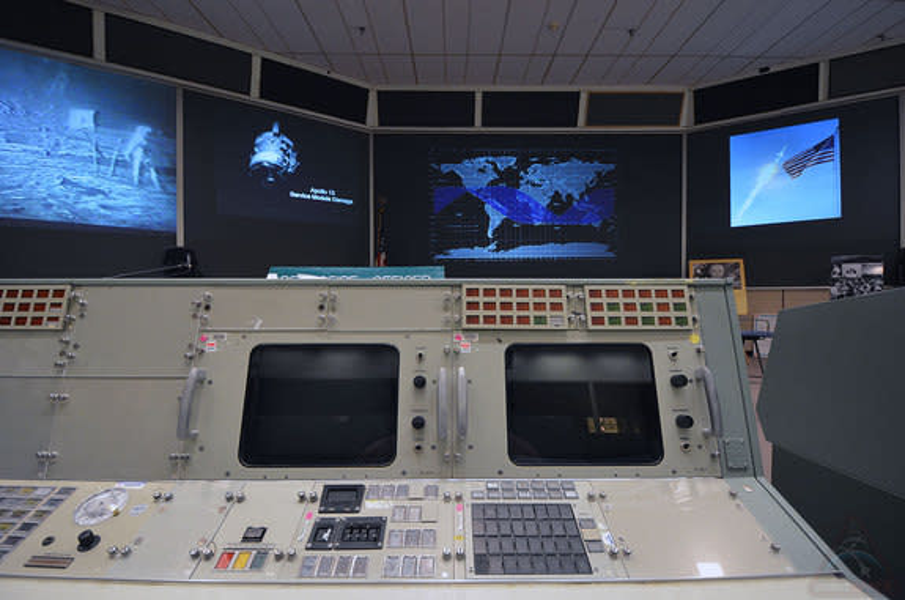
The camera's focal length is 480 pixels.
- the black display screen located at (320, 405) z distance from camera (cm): 93.1
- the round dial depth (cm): 79.1
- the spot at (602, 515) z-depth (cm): 77.7
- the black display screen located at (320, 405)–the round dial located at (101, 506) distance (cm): 37.7
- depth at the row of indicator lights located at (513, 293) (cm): 92.1
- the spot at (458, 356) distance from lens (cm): 89.1
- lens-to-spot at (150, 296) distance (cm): 90.7
